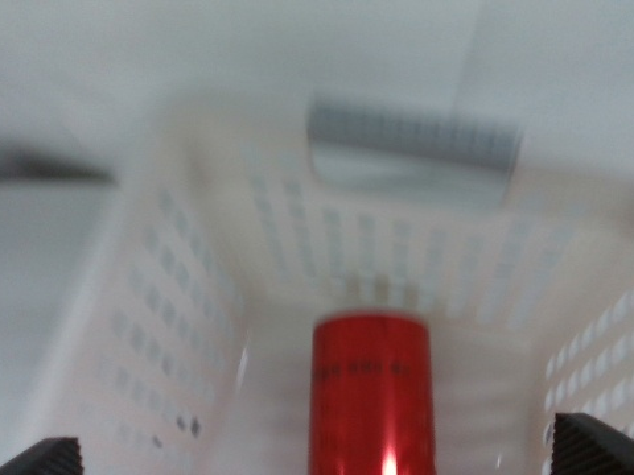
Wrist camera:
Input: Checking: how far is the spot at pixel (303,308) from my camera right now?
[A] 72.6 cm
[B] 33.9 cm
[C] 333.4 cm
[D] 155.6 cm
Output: B
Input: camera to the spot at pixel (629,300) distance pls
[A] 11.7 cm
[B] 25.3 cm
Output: B
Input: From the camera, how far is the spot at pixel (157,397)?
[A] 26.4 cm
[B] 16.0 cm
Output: A
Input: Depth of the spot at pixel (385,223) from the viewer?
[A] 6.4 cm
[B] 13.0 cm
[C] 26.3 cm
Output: C
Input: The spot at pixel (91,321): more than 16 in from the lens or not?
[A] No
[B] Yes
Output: A
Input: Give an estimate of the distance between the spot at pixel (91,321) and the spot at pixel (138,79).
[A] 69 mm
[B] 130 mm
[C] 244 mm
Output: B
